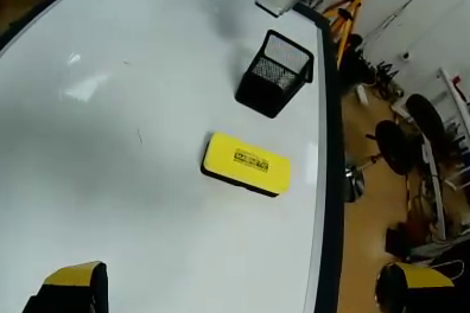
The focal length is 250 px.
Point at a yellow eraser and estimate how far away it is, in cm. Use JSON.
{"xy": [243, 165], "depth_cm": 29.9}
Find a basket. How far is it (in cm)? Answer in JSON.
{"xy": [280, 70], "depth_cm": 30.3}
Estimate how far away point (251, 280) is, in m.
0.268
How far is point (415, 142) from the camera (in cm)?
209.4
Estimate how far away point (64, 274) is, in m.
0.068
